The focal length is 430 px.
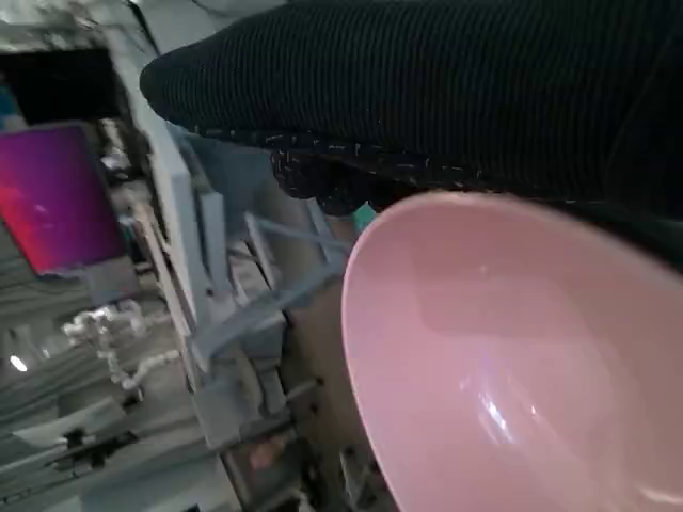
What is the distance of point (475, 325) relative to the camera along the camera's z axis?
0.131m

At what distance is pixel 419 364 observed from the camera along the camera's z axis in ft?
0.467

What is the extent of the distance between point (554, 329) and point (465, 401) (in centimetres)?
4.3

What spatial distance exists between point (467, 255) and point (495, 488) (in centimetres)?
7.6

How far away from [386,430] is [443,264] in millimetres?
65

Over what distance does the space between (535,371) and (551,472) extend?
0.029m

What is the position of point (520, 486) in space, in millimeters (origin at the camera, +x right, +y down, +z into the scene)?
(55, 71, 130)

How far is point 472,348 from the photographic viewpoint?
0.137 metres

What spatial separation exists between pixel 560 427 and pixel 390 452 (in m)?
0.055

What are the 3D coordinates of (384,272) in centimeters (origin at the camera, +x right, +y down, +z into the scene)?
(1.3, 0.5, 12.5)

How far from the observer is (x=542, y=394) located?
4.99 inches

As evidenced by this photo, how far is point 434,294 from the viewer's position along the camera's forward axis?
0.129m

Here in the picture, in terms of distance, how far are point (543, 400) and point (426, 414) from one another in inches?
1.47

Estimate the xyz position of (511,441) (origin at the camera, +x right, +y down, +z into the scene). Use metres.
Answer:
(0.054, 0.059, 0.134)

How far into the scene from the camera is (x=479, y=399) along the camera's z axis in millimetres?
140

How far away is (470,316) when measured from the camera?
130 mm

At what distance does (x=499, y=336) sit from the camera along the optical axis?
0.421 ft

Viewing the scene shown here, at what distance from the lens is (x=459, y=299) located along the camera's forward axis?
0.416 ft
